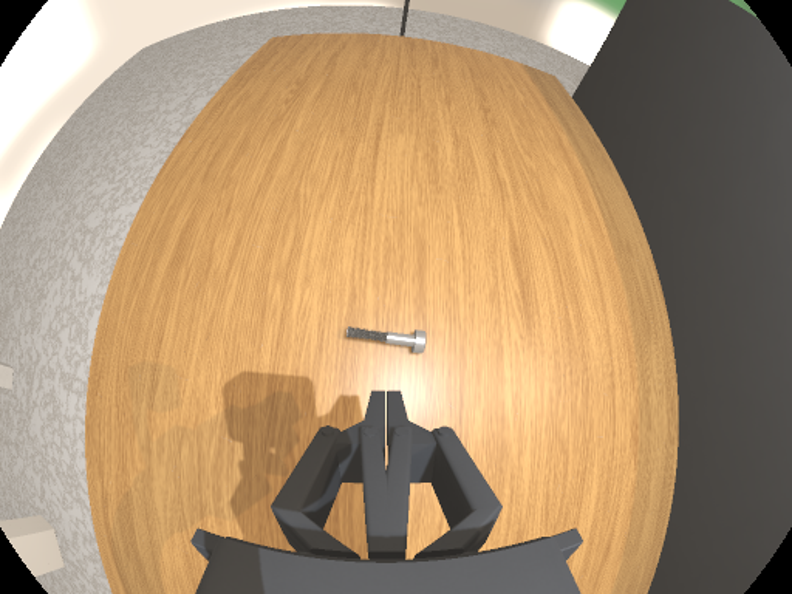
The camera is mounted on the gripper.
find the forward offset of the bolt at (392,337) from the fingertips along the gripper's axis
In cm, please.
10.1 centimeters
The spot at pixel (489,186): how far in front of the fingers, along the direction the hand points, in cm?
22.5 centimeters
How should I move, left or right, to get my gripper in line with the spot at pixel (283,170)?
left
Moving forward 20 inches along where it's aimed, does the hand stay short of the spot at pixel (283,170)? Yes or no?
no
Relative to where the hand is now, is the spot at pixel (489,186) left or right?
right
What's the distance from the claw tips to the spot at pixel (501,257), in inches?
8.5 inches
